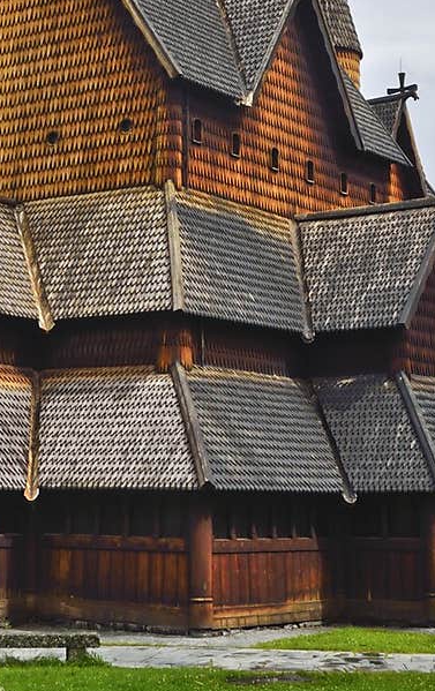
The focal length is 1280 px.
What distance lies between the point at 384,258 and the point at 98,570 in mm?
9829

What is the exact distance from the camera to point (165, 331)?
2595 cm

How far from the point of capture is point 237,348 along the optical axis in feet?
90.6

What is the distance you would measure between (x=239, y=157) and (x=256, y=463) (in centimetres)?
777

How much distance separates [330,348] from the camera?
29.7 meters

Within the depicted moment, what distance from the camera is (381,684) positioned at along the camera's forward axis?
58.0ft

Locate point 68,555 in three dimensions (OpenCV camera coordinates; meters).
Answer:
(-2.93, 4.09, 25.60)

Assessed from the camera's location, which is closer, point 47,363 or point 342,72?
point 47,363

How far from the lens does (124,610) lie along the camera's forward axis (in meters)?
24.9

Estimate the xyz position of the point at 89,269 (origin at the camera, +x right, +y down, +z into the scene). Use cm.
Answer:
(-270, -160, 2691)

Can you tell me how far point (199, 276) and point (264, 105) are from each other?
614 centimetres

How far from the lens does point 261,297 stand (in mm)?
28047

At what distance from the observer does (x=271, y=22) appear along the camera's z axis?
1189 inches

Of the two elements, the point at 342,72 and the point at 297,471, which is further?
the point at 342,72

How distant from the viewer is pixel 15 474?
2502cm

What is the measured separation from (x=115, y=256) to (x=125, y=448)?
14.1 feet

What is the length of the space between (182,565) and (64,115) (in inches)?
420

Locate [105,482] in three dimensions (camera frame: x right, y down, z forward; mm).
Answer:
(-2091, 2533, 24168)

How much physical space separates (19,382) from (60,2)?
901 centimetres

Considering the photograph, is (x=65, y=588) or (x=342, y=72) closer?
(x=65, y=588)

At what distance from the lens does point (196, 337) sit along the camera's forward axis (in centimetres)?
2639
